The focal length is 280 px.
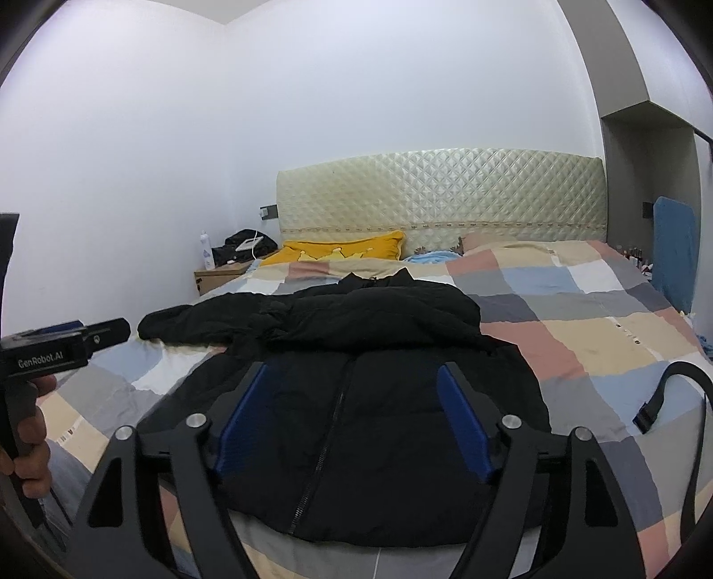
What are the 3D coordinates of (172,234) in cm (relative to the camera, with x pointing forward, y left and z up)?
(127.3, 101.7, 33.2)

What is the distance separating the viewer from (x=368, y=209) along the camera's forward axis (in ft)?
4.211

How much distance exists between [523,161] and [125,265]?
6.372 ft

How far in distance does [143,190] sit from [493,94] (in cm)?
183.4

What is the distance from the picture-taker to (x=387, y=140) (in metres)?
1.214

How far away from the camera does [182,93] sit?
109.2 centimetres

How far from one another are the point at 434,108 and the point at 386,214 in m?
0.613

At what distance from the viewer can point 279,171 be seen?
142.0 centimetres

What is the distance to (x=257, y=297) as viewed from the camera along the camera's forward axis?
70.3 cm

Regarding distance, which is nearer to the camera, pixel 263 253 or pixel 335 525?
pixel 335 525

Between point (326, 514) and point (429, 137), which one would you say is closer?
point (326, 514)

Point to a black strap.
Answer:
[659, 392]

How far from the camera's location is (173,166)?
1199 millimetres

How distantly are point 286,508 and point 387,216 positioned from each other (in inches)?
48.35

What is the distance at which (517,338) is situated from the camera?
0.505 meters

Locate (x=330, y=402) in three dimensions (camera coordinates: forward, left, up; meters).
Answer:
(0.343, 0.031, -0.144)

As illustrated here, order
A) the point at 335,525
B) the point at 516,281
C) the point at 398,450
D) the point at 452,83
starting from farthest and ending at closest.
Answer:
the point at 452,83 > the point at 516,281 > the point at 398,450 > the point at 335,525

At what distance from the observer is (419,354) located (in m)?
0.432
